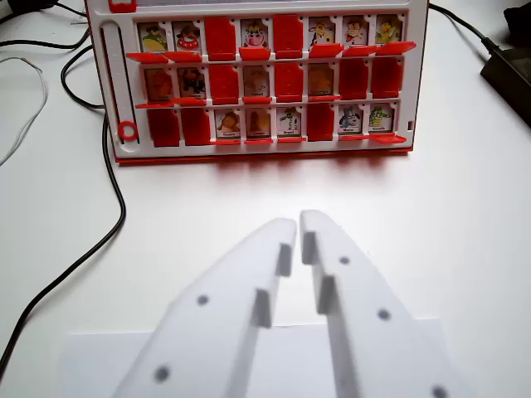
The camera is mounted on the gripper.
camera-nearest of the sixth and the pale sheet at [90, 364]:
the pale sheet
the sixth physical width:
2.6 centimetres
